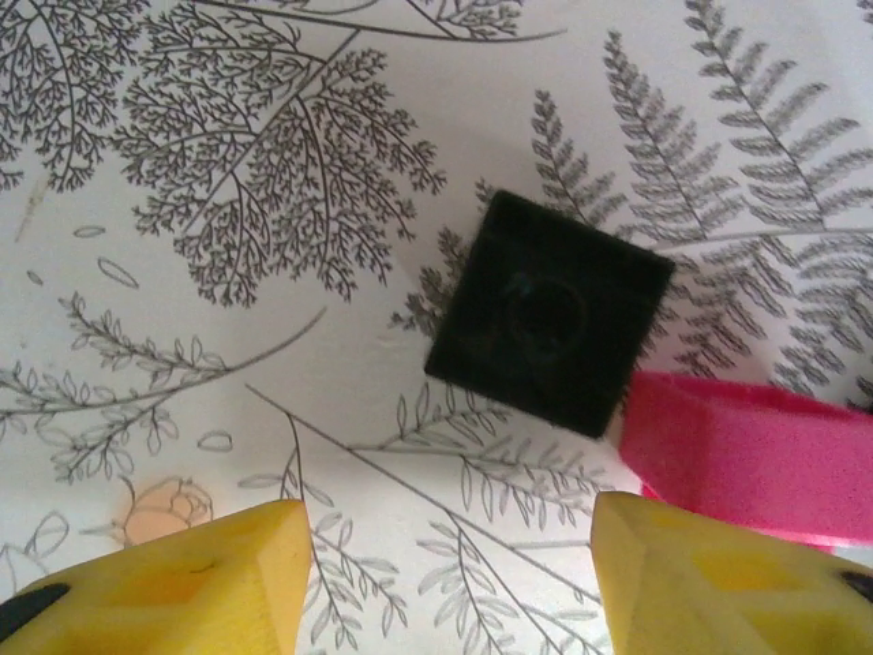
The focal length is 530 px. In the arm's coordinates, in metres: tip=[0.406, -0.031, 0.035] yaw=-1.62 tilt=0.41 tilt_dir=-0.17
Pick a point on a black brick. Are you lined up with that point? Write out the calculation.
Black brick: at (550, 311)
Spot straight below the gripper: (446, 489)
Gap right in the picture ≈ 0.016 m
Gap up in the picture ≈ 0.038 m
Picture right, in the arm's axes = (cos(yaw), sin(yaw)) = (cos(-1.62), sin(-1.62)) = (-0.049, -0.999)
Picture up, in the arm's axes = (-sin(yaw), cos(yaw)) = (0.999, -0.049)
Move = gap right × picture right + gap up × picture up = 0.016 × (-0.049, -0.999) + 0.038 × (0.999, -0.049) = (0.037, -0.018) m
New position = tip + move = (0.406, -0.031) + (0.037, -0.018) = (0.443, -0.049) m
Distance to move = √(0.037² + (-0.018)²) = 0.041 m
Lined up (within 0.02 m)? 0.041 ≥ 0.02, so no
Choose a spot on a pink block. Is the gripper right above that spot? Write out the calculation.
Pink block: at (750, 457)
Spot straight below the gripper: (446, 489)
Gap right in the picture ≈ 0.044 m
Gap up in the picture ≈ 0.015 m
Picture right, in the arm's axes = (cos(yaw), sin(yaw)) = (cos(-1.62), sin(-1.62)) = (-0.049, -0.999)
Picture up, in the arm's axes = (-sin(yaw), cos(yaw)) = (0.999, -0.049)
Move = gap right × picture right + gap up × picture up = 0.044 × (-0.049, -0.999) + 0.015 × (0.999, -0.049) = (0.013, -0.045) m
New position = tip + move = (0.406, -0.031) + (0.013, -0.045) = (0.419, -0.076) m
Distance to move = √(0.013² + (-0.045)²) = 0.047 m
Lined up (within 0.02 m)? 0.047 ≥ 0.02, so no
